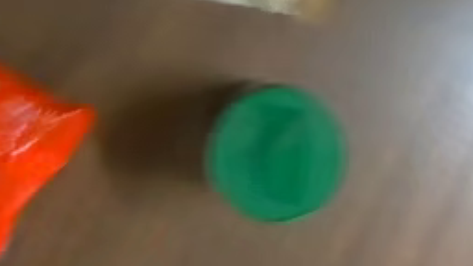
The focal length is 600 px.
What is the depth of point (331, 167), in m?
0.292
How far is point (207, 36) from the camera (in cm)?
36.8
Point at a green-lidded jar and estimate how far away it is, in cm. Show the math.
Location: (276, 152)
Edge pixels: (226, 108), (327, 200)
Span in pixels = sqrt((327 - 226)**2 + (200 - 108)**2) = 137 px
Physical span ~ 6.6 cm
Depth = focal length * physical span / span in pixels = 600 * 6.6 / 137 = 28.9 cm
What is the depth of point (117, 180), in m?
0.358
